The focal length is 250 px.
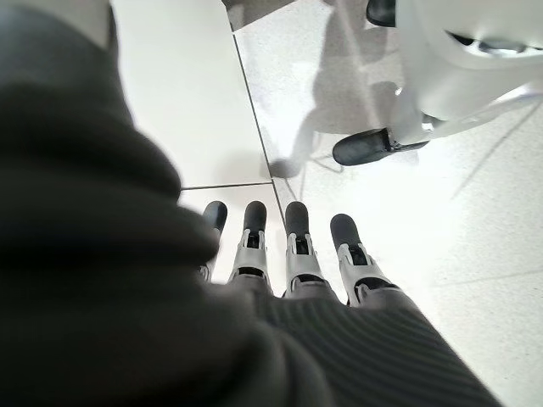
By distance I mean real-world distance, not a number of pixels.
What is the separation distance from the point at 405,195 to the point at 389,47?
296 mm

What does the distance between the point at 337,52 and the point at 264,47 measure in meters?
0.163

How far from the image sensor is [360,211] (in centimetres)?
53.9

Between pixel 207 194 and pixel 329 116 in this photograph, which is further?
pixel 329 116

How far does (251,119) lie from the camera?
0.506m

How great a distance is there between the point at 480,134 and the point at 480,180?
0.085 meters

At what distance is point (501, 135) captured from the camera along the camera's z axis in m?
0.453

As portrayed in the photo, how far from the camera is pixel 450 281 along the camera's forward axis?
19.30 inches

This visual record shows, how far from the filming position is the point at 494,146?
1.501ft

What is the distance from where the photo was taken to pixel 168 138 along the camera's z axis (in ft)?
0.857

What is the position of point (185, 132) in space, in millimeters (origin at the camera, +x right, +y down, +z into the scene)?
(-76, -84, 290)

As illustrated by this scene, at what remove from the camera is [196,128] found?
12.43 inches

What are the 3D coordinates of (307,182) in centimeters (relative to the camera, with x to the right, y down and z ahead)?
(12.8, -5.2, 56.7)

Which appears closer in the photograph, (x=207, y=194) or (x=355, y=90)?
(x=207, y=194)

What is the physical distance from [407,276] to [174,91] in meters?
0.542

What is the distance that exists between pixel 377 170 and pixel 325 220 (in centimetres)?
14.9

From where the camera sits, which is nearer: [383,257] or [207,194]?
[207,194]

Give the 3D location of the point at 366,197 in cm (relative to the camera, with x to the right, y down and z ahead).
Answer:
(24.5, -1.8, 53.2)

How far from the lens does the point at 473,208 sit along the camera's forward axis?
1.547 ft

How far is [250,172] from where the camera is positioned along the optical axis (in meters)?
0.434

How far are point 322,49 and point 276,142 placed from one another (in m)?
0.214
